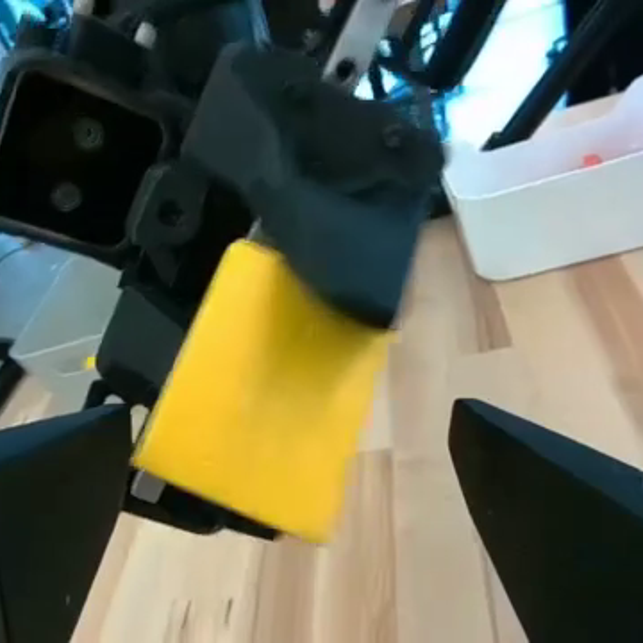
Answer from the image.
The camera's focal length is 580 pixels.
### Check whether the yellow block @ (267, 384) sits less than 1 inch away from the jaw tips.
Yes

